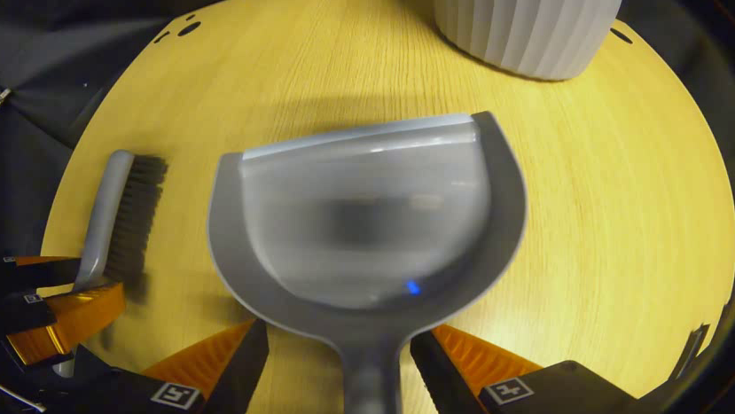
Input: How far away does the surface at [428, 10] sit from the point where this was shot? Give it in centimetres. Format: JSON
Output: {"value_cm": 28.3}
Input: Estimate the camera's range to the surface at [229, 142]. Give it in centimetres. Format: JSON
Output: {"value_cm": 23.3}
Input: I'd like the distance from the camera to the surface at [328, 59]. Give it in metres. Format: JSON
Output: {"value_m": 0.258}
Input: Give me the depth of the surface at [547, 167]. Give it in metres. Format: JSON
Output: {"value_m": 0.199}
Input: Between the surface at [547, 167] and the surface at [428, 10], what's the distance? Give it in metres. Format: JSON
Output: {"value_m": 0.276}
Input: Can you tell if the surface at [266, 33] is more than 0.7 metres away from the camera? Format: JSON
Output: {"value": false}
